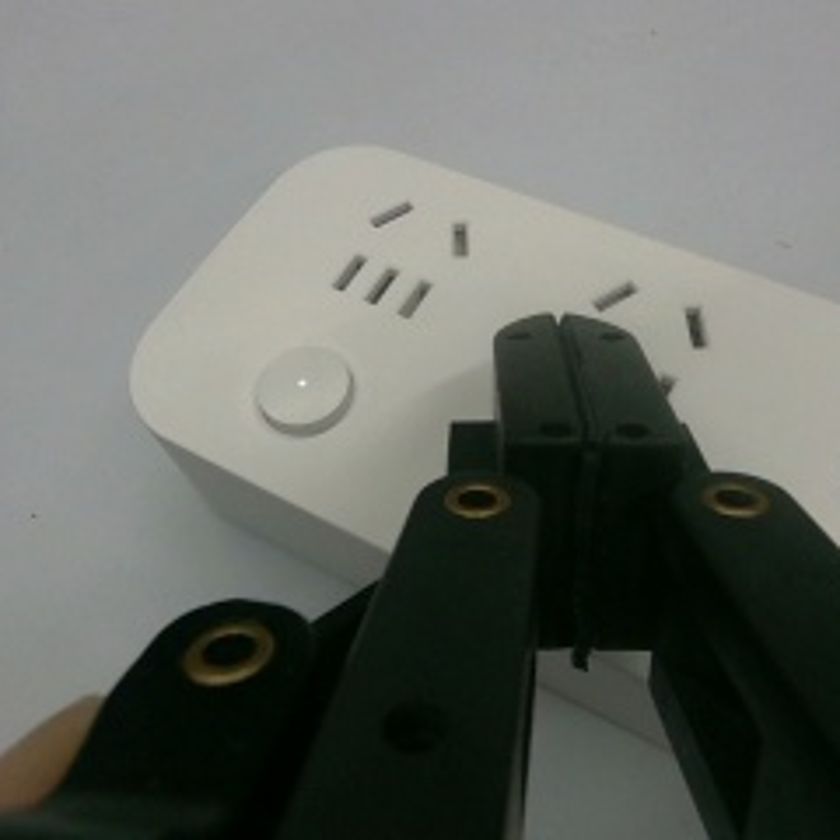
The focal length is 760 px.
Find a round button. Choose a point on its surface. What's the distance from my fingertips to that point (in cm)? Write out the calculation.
Where the fingertips would meet: at (571, 433), depth ≈ 11.2 cm
Round button: at (302, 386), depth ≈ 11.9 cm
Forward = object depth - fingertip depth = 11.9 - 11.2 = 0.7 cm
Right of the fingertips ≈ -4.1 cm
Down from the fingertips ≈ -0.7 cm
Distance = √(forward² + right² + down²) = √(0.7² + (-4.1)² + (-0.7)²) = 4.2 cm
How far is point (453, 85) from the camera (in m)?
0.20
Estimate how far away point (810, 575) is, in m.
0.07
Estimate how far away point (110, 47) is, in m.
0.22
